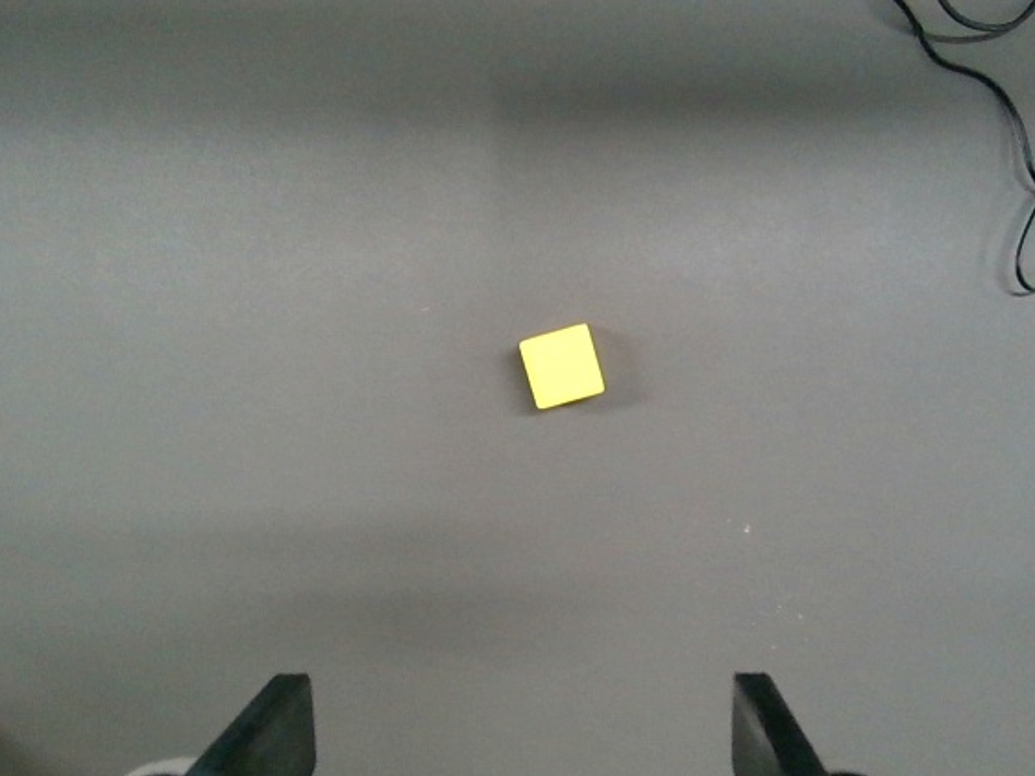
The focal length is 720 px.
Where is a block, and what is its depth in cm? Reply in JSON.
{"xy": [560, 361], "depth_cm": 51.1}
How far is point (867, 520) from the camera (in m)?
0.57
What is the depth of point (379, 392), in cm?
56.9
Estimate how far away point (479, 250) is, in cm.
54.6
